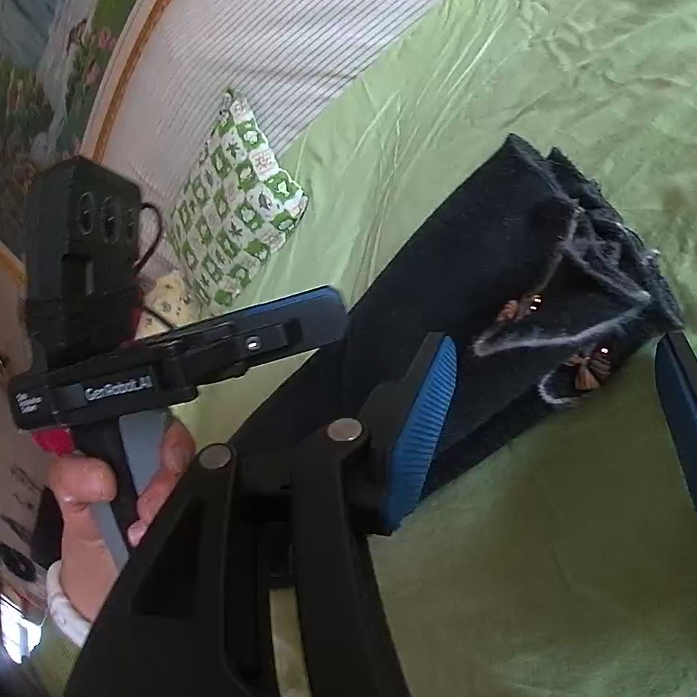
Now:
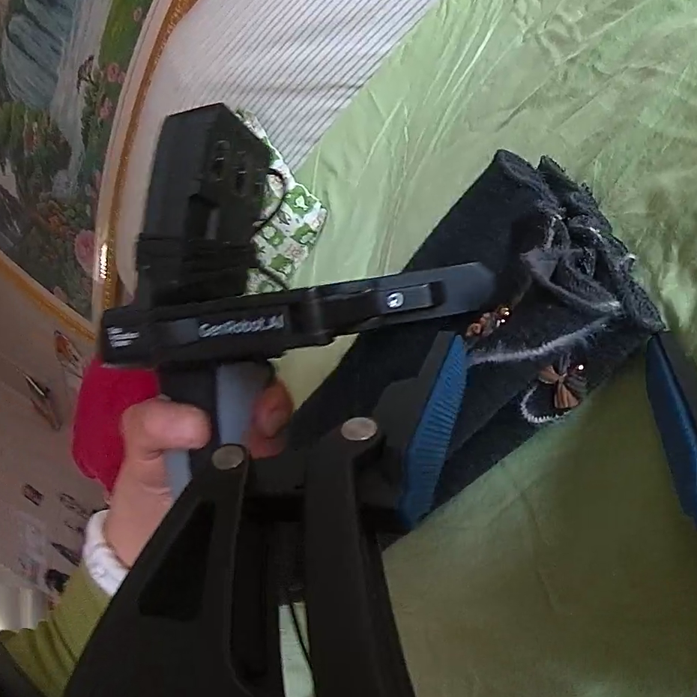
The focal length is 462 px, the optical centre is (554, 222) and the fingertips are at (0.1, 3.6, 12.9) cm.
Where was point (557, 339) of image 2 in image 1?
[596, 325]
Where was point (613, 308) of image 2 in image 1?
[645, 298]
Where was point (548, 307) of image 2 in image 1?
[589, 295]
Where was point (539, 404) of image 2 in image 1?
[558, 386]
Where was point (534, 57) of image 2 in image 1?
[542, 61]
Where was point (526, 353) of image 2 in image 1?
[564, 338]
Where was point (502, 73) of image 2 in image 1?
[507, 75]
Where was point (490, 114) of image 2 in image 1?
[494, 113]
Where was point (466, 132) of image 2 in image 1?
[467, 128]
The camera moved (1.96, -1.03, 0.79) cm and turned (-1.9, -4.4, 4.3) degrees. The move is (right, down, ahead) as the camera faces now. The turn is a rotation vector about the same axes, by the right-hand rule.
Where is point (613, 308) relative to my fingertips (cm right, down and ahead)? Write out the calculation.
Same point in image 1: (645, 298)
Lens distortion: small
With the camera's turn undone = (645, 298) rotated by (1.9, 4.4, -4.3) degrees = (687, 275)
Parallax in x = 687 - 613 = 74 px
Pixels from centre = 687 - 554 = 133 px
Depth = (focal length * move right - pixels from centre * move ahead) / parallax = (462 * 1.96 - 133 * 0.79) / 74 = (905.52 - 105.07) / 74 = 800.45 / 74 = 10.8 cm
Right of the camera = (x - centre x) * depth / focal length = (613 - 554) * 10.8 / 462 = 1.4 cm
Down from the camera = (y - centre y) * depth / focal length = (308 - 222) * 10.8 / 462 = 2.0 cm
From the fingertips = (right, down, depth) - fingertips = (1.4, 2.0, 10.8) - (0.1, 3.6, 12.9) = (1.3, -1.6, -2.1) cm
Would the fingertips close on that exact spot? no
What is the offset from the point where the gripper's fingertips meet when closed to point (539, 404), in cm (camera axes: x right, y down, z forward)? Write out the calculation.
Same point in image 1: (558, 386)
Lens distortion: small
With the camera's turn undone = (558, 386) rotated by (1.9, 4.4, -4.3) degrees = (605, 368)
Parallax in x = 605 - 539 = 66 px
Pixels from centre = 605 - 554 = 51 px
Depth = (focal length * move right - pixels from centre * move ahead) / parallax = (462 * 1.96 - 51 * 0.79) / 66 = (905.52 - 40.29) / 66 = 865.23 / 66 = 13.1 cm
Right of the camera ≈ -0.4 cm
Down from the camera ≈ 5.5 cm
From the fingertips = (right, down, depth) - fingertips = (-0.4, 5.5, 13.1) - (0.1, 3.6, 12.9) = (-0.5, 1.9, 0.2) cm
Would the fingertips close on that exact spot? maybe
